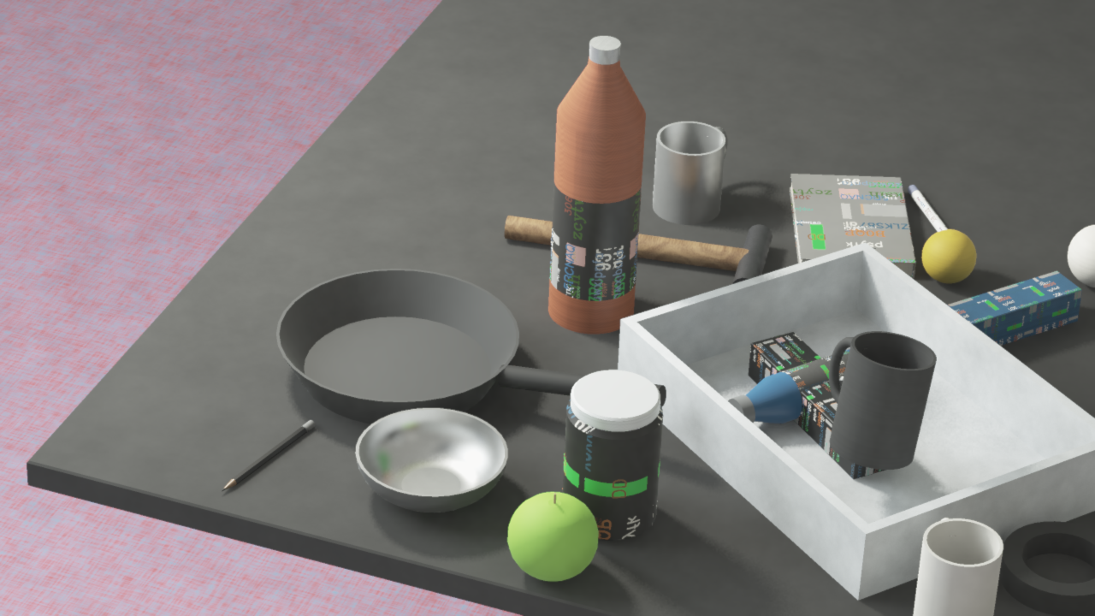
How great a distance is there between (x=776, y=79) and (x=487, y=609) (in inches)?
33.78

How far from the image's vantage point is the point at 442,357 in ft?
10.268

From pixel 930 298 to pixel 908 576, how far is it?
0.375 meters

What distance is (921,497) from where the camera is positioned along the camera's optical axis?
9.715 ft

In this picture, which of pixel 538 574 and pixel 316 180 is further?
pixel 316 180

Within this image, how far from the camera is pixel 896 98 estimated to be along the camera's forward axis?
362.5 centimetres

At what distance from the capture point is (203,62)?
5.301 meters

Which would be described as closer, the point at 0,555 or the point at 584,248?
the point at 584,248

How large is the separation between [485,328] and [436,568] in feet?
1.227

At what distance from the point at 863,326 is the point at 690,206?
26.0 cm

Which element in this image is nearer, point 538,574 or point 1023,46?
point 538,574

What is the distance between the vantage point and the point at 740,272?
10.651 ft

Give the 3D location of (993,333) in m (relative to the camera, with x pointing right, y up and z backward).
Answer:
(0.453, -0.026, -3.176)

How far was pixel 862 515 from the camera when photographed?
9.624 feet

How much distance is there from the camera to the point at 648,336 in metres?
3.046

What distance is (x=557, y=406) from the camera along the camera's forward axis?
307.1 centimetres

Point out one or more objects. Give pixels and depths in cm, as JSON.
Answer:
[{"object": "box", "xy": [1023, 308], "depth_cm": 318.2}, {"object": "pen", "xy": [926, 208], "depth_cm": 339.9}]

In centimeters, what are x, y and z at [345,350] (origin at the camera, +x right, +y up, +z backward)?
(-20.3, -4.2, -313.4)
